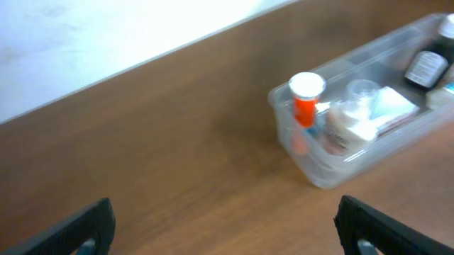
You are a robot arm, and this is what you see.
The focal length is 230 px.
The printed label at (429, 64) is positioned to the gripper's right.
The camera is separated from the printed label at (429, 64) by 35.8 centimeters.
